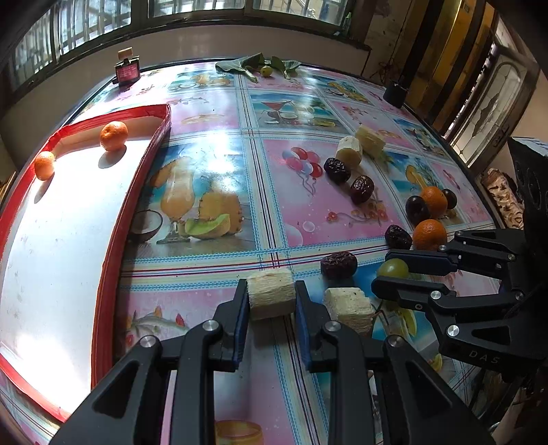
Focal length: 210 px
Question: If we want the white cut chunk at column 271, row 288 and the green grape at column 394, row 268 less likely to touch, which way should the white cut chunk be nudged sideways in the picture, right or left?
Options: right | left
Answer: left

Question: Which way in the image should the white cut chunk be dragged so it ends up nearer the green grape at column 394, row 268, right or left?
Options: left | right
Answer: right

